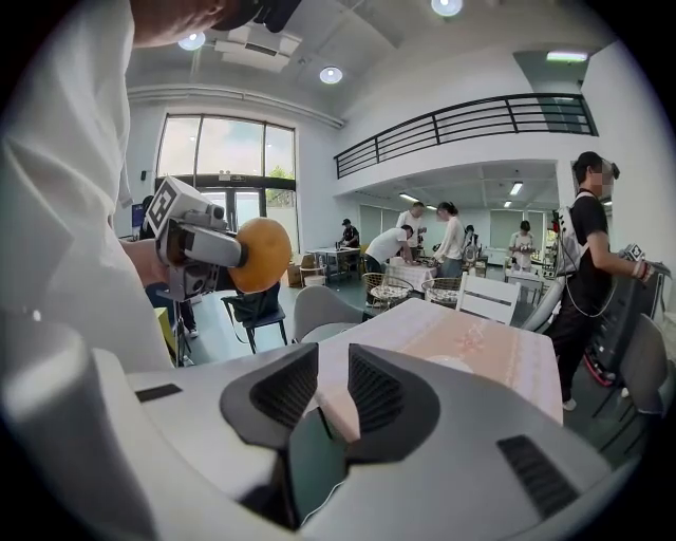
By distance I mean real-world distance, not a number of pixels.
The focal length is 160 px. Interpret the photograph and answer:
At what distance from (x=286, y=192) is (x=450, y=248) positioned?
420.3 centimetres

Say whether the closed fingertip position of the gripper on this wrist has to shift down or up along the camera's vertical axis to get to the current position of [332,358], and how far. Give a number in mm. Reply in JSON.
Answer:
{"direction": "down", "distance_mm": 219}

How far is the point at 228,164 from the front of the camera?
3.050m

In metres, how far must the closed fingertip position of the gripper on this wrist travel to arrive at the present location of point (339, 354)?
0.411

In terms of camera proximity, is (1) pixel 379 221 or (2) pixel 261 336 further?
(1) pixel 379 221

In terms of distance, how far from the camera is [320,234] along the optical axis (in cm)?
471.7

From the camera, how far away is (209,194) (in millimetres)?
2957

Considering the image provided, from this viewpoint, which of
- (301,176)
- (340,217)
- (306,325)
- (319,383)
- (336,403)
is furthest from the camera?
(340,217)

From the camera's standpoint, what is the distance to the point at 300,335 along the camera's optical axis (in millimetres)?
817

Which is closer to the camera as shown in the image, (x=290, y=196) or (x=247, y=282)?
(x=247, y=282)

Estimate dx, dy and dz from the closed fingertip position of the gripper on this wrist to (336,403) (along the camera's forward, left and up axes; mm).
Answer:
(191, -4, -252)

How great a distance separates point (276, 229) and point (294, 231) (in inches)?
182.09

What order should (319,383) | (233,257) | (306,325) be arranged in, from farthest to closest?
(306,325) → (319,383) → (233,257)

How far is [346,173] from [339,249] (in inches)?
101.02

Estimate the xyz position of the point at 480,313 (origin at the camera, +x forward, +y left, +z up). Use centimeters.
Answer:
(78.7, -89.1, -28.4)

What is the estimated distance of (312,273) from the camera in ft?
12.352

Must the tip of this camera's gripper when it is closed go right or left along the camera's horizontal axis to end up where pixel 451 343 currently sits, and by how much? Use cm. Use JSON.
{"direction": "right", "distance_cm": 39.5}

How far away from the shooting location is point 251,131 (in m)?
3.190

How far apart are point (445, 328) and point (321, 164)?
520.5cm

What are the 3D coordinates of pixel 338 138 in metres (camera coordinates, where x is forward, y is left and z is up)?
(4.423, -0.019, 4.250)

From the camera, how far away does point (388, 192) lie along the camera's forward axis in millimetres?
5038

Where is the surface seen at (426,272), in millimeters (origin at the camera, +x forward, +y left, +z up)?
(1768, -1054, -49)

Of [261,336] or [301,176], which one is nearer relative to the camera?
[261,336]

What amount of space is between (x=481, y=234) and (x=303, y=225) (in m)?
6.690

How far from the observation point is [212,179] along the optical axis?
9.363 ft

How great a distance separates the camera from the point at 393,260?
2.302 meters

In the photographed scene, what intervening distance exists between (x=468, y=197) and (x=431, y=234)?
192.5 cm
